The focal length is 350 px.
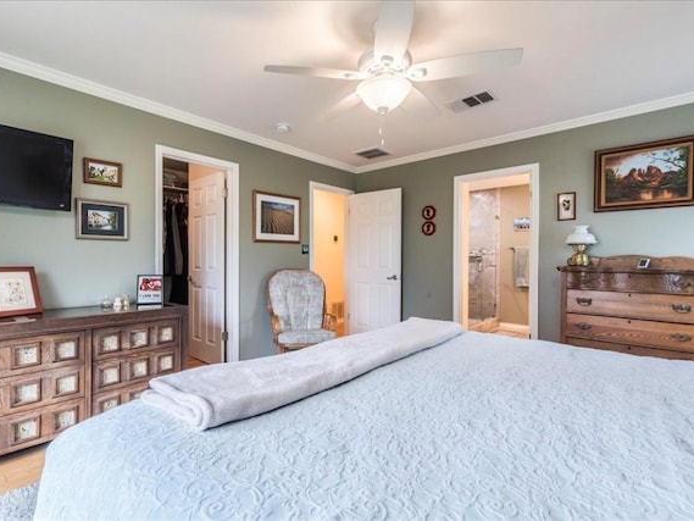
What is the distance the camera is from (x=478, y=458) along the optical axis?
78cm

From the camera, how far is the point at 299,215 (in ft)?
13.8

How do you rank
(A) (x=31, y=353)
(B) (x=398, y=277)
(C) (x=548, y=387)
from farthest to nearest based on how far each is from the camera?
(B) (x=398, y=277) > (A) (x=31, y=353) > (C) (x=548, y=387)

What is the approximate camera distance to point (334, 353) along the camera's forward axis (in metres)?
1.45

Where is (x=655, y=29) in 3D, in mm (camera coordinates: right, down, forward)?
(1711, -1280, 2005)

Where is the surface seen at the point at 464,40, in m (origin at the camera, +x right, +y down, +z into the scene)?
(0.68, -1.27, 2.06)

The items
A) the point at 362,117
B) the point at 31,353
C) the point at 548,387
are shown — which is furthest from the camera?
the point at 362,117

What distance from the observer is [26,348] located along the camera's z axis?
1941mm

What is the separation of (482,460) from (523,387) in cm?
55

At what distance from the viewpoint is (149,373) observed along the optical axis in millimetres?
2449

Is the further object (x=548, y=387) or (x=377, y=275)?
(x=377, y=275)

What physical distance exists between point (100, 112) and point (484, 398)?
10.4 feet

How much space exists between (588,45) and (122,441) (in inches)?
115

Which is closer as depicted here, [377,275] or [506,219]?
[377,275]

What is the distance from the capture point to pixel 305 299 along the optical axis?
3.83 metres

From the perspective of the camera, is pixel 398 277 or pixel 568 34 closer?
pixel 568 34

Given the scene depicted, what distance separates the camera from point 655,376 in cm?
136

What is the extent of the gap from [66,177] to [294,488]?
8.86ft

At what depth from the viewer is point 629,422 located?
0.97m

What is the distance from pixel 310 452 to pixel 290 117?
9.70 ft

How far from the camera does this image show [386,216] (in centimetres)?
446

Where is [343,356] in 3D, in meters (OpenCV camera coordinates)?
(-0.02, 0.38, 1.40)

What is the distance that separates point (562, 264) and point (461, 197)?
125cm
